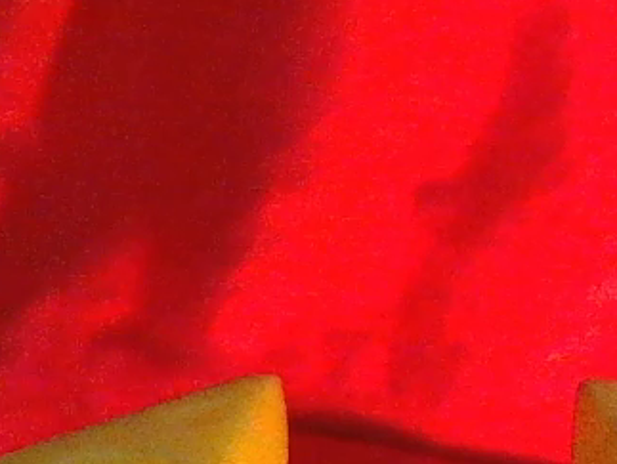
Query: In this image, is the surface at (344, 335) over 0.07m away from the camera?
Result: Yes.
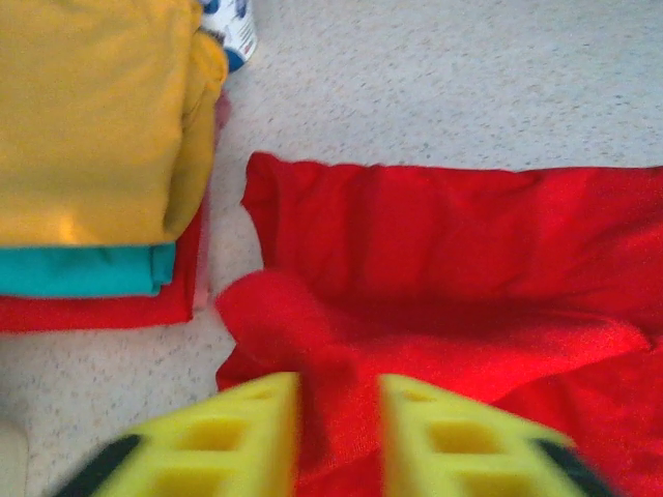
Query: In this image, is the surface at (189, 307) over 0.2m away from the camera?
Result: Yes.
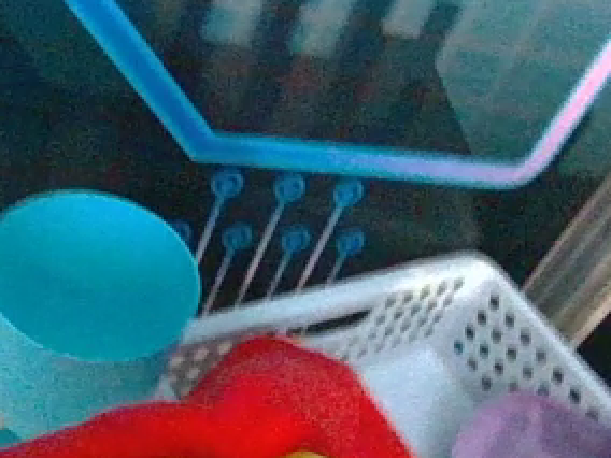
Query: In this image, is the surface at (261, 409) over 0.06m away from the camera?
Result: Yes.
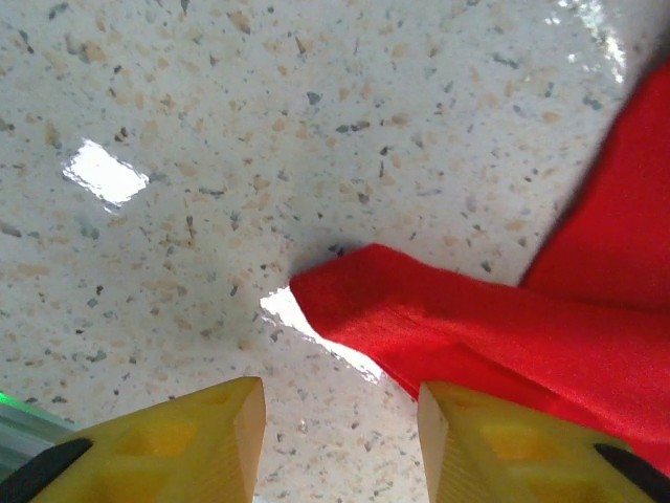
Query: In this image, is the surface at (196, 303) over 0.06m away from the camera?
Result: Yes.
